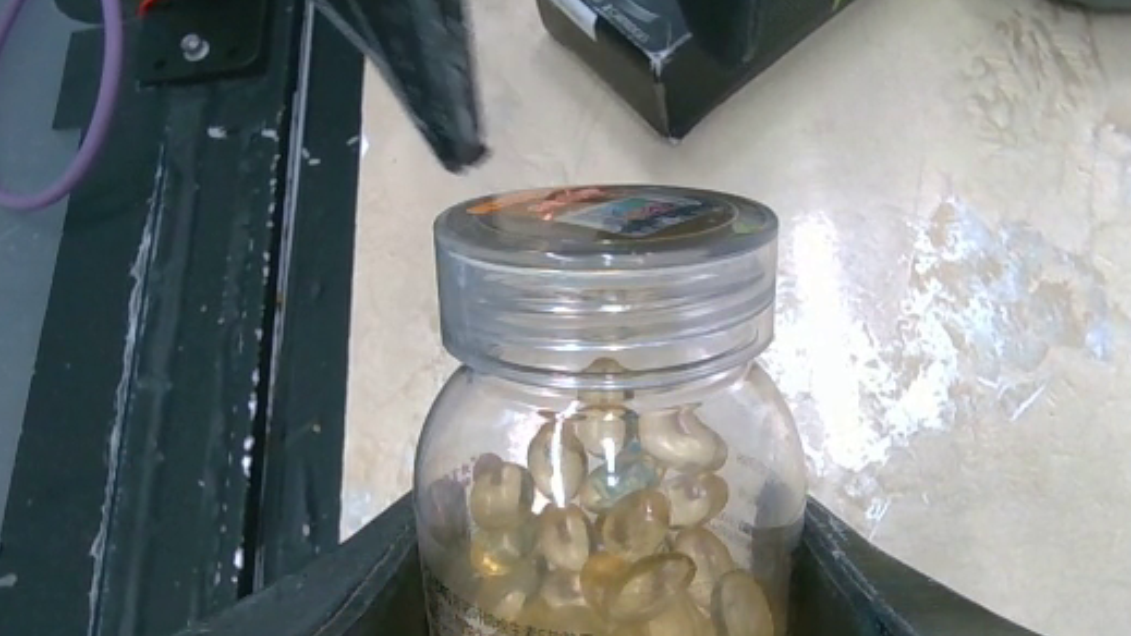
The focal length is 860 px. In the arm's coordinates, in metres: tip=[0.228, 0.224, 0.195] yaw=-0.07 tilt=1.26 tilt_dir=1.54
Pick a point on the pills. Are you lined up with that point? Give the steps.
Pills: pixel (617, 512)
Going straight down, the gripper lands at: (615, 497)
Error right in the image ≈ 0.008 m
Error up in the image ≈ -0.016 m
Image right, in the arm's axes = (cos(yaw), sin(yaw)) = (cos(-0.07), sin(-0.07)) = (0.998, -0.070)
Image up, in the arm's axes = (-sin(yaw), cos(yaw)) = (0.070, 0.998)
Move = error right × image right + error up × image up = 0.008 × (0.998, -0.070) + (-0.016) × (0.070, 0.998) = (0.007, -0.017) m
New position = tip + move = (0.228, 0.224) + (0.007, -0.017) = (0.235, 0.207) m
Distance to move = √(0.007² + (-0.017)²) = 0.018 m
Lined up (within 0.02 m)? 0.018 < 0.02, so yes
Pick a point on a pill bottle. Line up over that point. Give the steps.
Pill bottle: pixel (606, 556)
Going straight down, the gripper lands at: (615, 497)
Error right in the image ≈ 0.006 m
Error up in the image ≈ -0.021 m
Image right, in the arm's axes = (cos(yaw), sin(yaw)) = (cos(-0.07), sin(-0.07)) = (0.998, -0.070)
Image up, in the arm's axes = (-sin(yaw), cos(yaw)) = (0.070, 0.998)
Move = error right × image right + error up × image up = 0.006 × (0.998, -0.070) + (-0.021) × (0.070, 0.998) = (0.005, -0.021) m
New position = tip + move = (0.228, 0.224) + (0.005, -0.021) = (0.233, 0.203) m
Distance to move = √(0.005² + (-0.021)²) = 0.022 m
Lined up before moving (within 0.02 m)? 0.022 ≥ 0.02, so no
